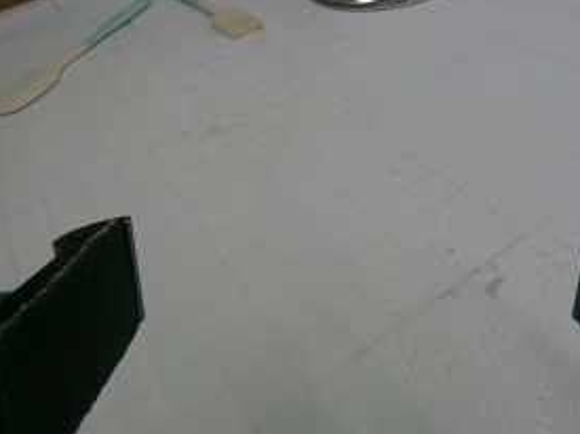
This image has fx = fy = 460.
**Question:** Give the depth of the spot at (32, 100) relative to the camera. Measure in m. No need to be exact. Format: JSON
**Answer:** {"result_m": 0.38}

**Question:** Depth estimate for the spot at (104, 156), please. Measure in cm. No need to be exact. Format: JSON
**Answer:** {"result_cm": 31}

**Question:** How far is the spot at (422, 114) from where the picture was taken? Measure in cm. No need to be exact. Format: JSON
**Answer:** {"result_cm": 28}

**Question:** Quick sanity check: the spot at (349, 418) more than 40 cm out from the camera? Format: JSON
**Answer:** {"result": false}

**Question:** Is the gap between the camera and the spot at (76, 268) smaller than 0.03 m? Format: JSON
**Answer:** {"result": false}

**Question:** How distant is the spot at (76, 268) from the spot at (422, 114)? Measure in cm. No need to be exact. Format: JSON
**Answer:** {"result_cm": 24}

